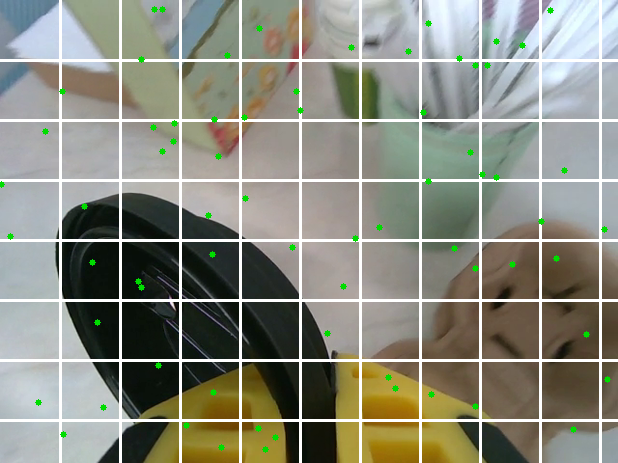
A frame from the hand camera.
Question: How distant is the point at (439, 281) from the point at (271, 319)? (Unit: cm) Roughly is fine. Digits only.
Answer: 30

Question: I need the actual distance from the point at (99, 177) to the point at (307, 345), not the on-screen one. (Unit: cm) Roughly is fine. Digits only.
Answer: 47

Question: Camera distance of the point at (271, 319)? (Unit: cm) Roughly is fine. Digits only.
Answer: 6

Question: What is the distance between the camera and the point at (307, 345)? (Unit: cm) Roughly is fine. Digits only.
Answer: 7

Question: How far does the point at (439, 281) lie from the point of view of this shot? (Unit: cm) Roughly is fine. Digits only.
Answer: 34

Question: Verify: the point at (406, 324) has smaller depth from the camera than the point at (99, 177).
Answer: yep

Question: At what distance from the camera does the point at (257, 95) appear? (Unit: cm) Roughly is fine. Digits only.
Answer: 45

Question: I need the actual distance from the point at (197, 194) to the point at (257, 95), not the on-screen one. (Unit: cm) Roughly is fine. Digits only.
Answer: 14

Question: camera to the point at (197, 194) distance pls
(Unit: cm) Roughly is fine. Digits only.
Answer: 42

